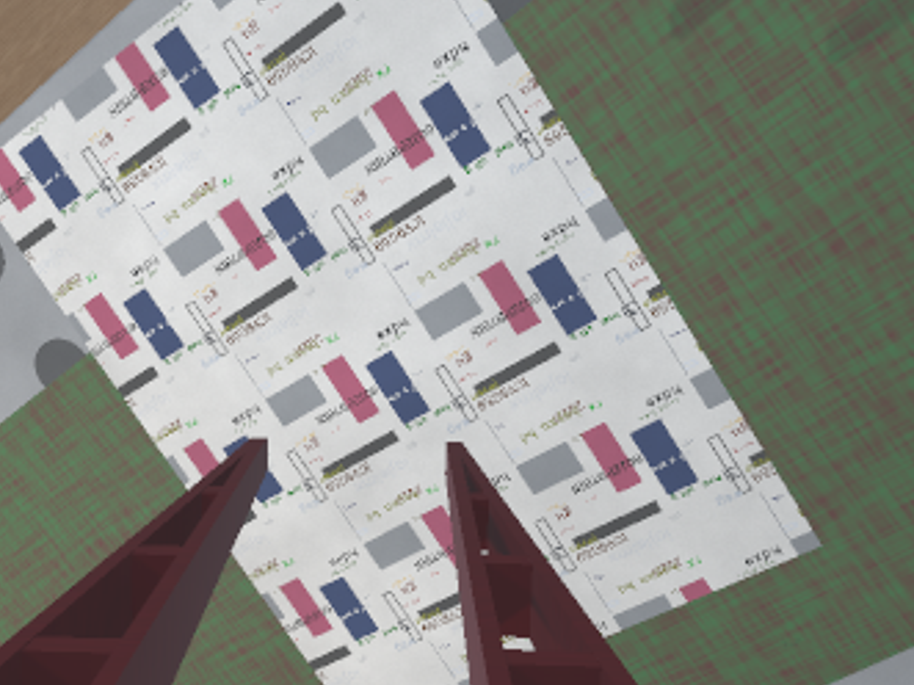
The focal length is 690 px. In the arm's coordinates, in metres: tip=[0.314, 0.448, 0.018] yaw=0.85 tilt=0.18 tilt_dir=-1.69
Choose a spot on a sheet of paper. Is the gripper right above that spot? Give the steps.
Sheet of paper: at (385, 299)
Where the gripper would land: (421, 313)
Error right in the picture ≈ -0.015 m
Error up in the picture ≈ 0.004 m
Picture right, in the arm's axes = (cos(yaw), sin(yaw)) = (cos(0.85), sin(0.85)) = (0.660, 0.751)
Picture up, in the arm's axes = (-sin(yaw), cos(yaw)) = (-0.751, 0.660)
Move = error right × picture right + error up × picture up = -0.015 × (0.660, 0.751) + 0.004 × (-0.751, 0.660) = (-0.013, -0.009) m
Goal = tip + move = (0.314, 0.448) + (-0.013, -0.009) = (0.301, 0.439) m
Distance to move = √((-0.013)² + (-0.009)²) = 0.016 m
Lined up (within 0.02 m)? 0.016 < 0.02, so yes
